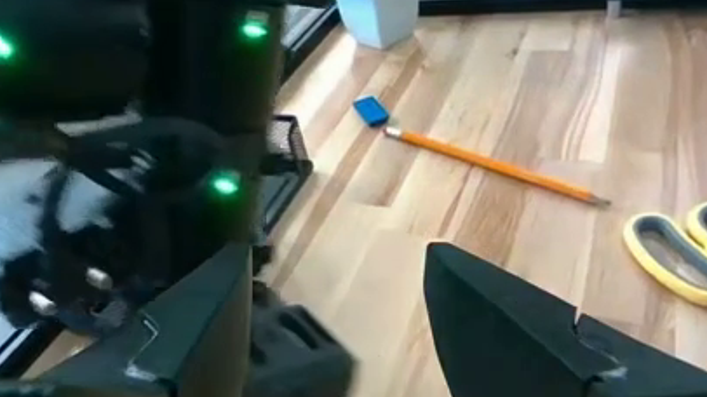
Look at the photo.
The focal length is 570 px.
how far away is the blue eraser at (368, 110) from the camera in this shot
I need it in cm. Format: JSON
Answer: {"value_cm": 51.6}
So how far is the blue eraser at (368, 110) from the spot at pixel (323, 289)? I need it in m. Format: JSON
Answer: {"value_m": 0.206}
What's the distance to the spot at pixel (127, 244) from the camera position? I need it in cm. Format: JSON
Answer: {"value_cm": 19.5}
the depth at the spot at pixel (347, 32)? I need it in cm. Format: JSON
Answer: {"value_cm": 67.4}
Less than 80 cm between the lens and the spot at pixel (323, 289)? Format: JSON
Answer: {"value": true}
